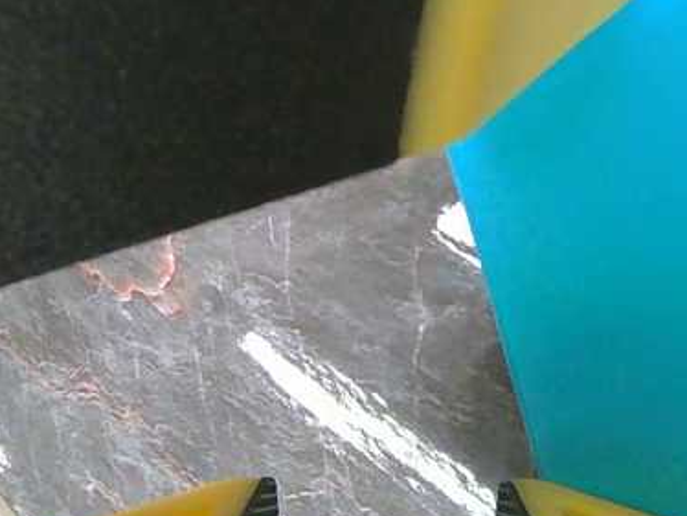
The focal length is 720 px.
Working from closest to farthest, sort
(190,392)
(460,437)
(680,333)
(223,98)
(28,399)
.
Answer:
1. (223,98)
2. (680,333)
3. (460,437)
4. (190,392)
5. (28,399)

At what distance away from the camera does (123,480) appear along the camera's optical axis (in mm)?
180

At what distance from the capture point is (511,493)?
0.276ft

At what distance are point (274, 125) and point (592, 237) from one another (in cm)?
5.0

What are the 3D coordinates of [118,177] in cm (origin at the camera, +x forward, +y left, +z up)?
(4.3, 1.3, 0.5)

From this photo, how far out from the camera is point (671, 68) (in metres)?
0.07

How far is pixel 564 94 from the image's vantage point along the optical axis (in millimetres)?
79

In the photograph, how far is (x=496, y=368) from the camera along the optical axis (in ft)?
0.31

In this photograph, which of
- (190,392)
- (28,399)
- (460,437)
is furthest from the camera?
(28,399)

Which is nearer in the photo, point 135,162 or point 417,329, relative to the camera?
point 135,162

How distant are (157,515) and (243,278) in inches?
2.12

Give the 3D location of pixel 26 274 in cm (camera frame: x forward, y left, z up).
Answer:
(4.4, 1.9, -0.1)

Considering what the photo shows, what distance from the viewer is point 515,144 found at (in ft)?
0.28

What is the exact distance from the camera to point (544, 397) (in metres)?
0.09

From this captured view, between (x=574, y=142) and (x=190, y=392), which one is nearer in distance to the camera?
(x=574, y=142)

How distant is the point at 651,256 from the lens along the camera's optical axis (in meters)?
0.08

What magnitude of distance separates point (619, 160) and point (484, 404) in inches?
1.53

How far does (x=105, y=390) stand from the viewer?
17.6 centimetres

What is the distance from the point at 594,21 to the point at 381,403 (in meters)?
0.07

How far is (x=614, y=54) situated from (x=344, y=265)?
0.05 meters

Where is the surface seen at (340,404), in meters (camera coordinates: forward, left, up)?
(0.118, 0.000, -0.024)

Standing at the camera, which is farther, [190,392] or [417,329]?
[190,392]

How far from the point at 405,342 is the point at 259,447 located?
1.81 inches
